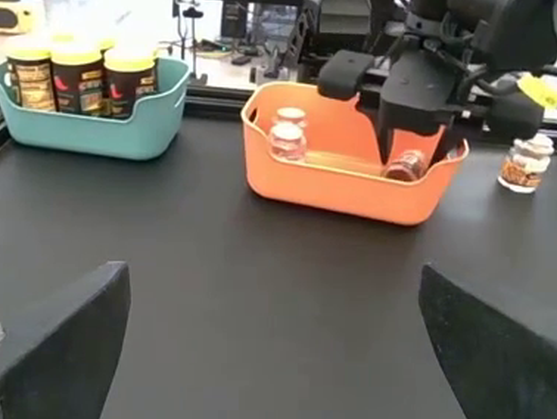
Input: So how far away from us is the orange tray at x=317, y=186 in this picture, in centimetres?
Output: 44.9 cm, roughly.
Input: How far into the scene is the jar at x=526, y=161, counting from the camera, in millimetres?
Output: Close to 513 mm.
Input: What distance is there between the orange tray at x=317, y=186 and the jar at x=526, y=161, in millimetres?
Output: Estimated: 249 mm.
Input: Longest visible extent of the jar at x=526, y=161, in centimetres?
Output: It's 6.3 cm long.
